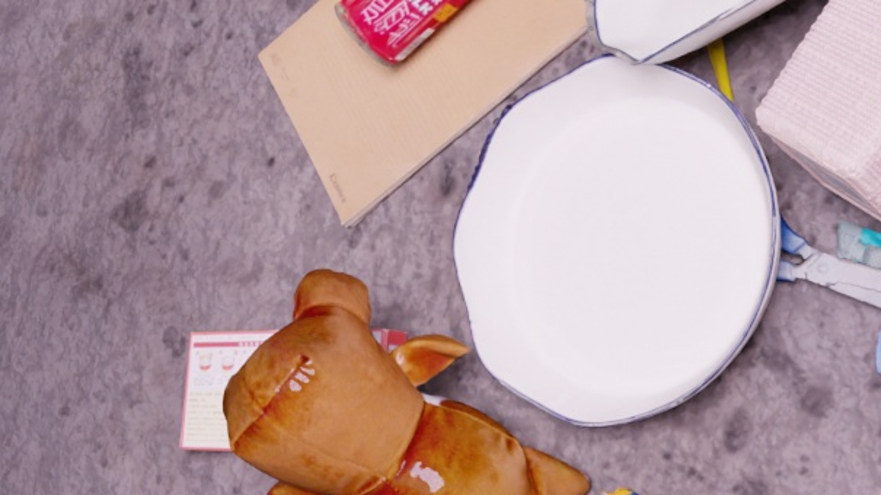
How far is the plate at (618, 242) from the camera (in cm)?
74.1
